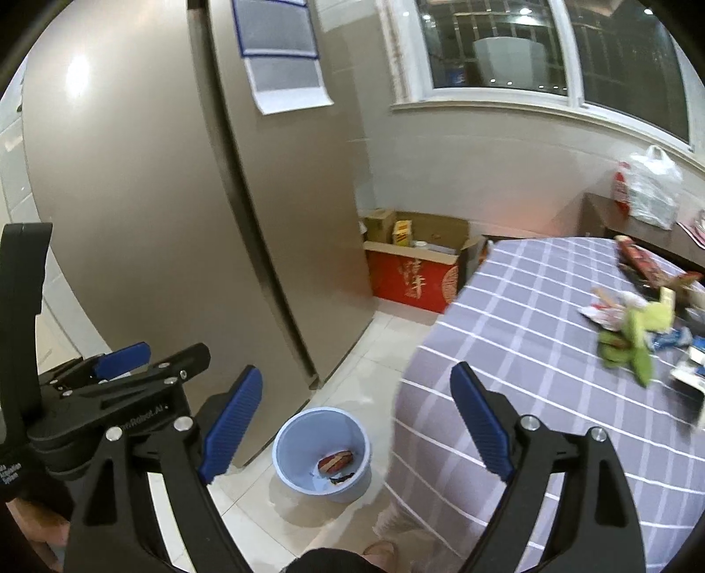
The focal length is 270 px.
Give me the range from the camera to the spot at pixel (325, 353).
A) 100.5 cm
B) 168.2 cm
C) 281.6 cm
A) 100.5 cm
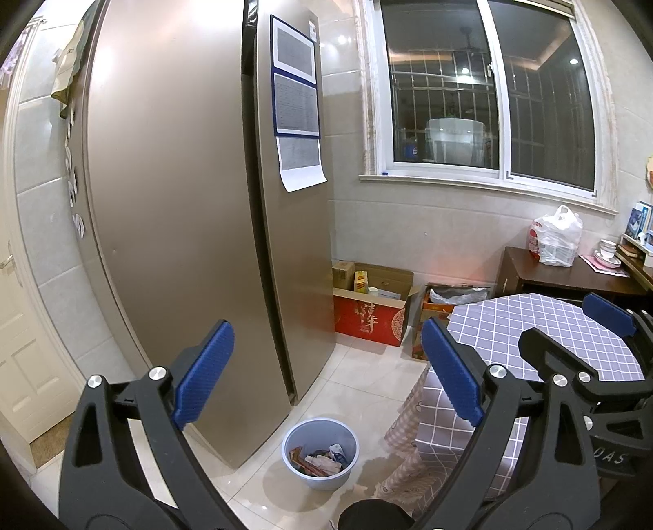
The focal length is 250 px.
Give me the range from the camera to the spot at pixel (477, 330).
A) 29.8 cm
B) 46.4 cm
B) 46.4 cm
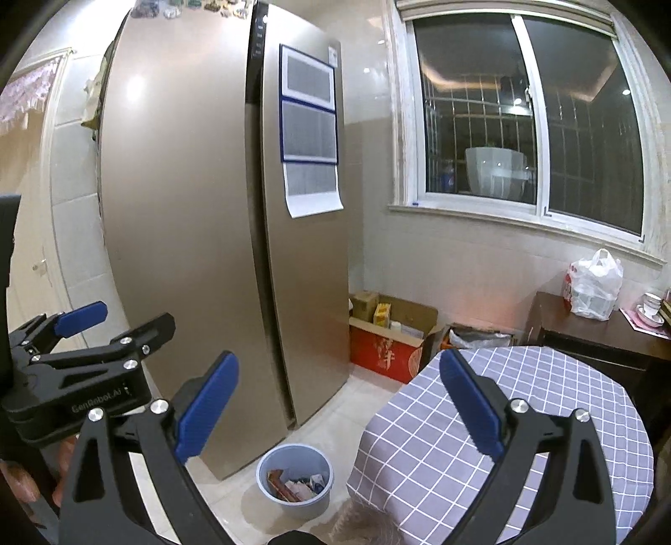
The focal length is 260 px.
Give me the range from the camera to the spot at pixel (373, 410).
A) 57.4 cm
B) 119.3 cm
B) 119.3 cm
